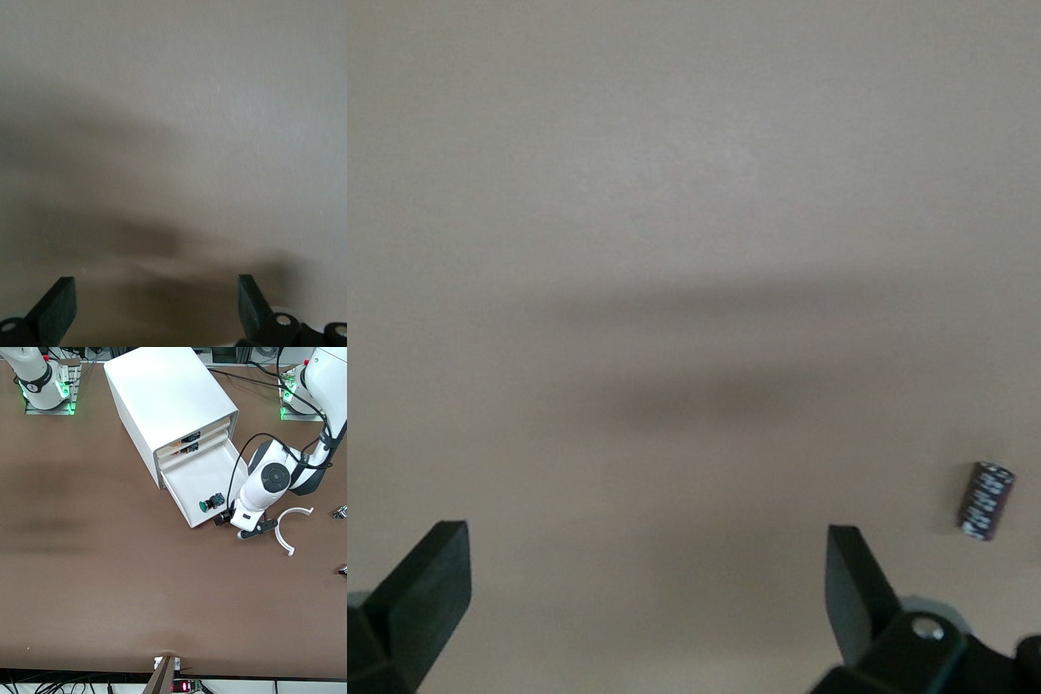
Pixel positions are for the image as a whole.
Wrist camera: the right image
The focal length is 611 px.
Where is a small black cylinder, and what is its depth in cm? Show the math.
Position in the image: (988, 499)
Opposite edges: (970, 535), (997, 464)
Size in pixels = sqrt((997 - 970)**2 + (535 - 464)**2) = 76 px
Real size ~ 6.6 cm
Distance = focal length * real size / size in pixels = 611 * 6.6 / 76 = 53.1 cm
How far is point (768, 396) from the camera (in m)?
0.534
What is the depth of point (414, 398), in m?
0.541
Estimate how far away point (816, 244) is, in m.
0.512
